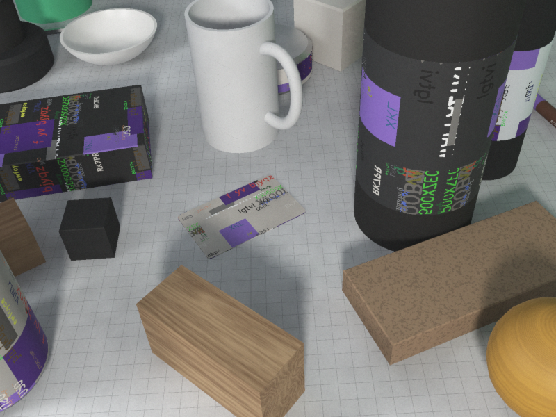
Q: I want to know how far the point at (x=95, y=98) is from the camera.
A: 54 cm
Q: How far is the mug at (x=240, y=73) from the bowl at (x=109, y=35)?
A: 27 cm
Q: Where along the depth axis is the mug at (x=240, y=73), counting from the camera?
A: 47 cm
Q: The block at (x=223, y=346) is how far from the camera?
A: 33 cm
Q: Which object lies further away from the lens, the bowl at (x=109, y=35) or the cube at (x=90, y=229)?
A: the bowl
